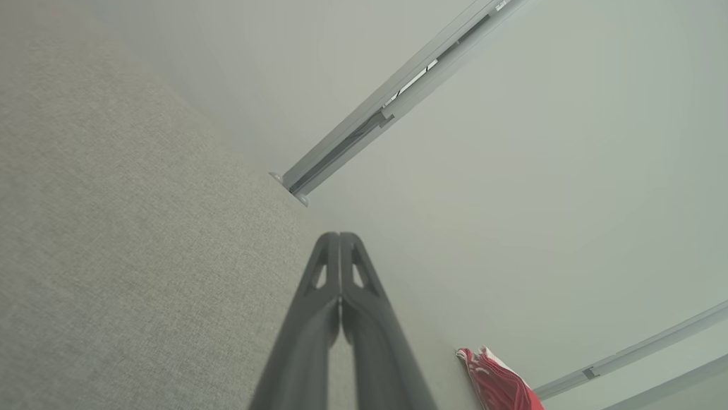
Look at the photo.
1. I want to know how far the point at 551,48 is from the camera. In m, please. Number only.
0.650
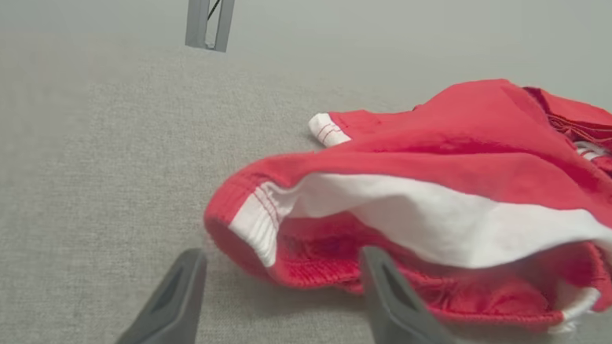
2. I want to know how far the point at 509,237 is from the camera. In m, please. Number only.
0.165
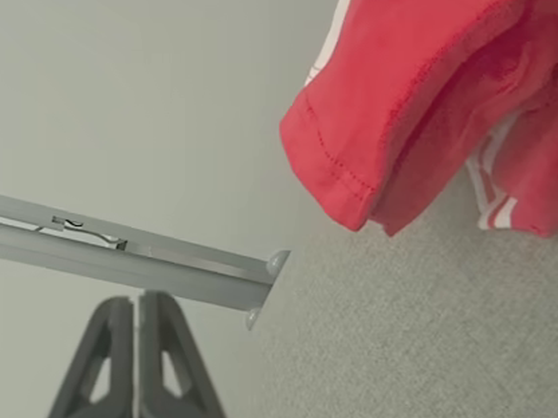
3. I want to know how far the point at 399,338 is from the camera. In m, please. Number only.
0.284
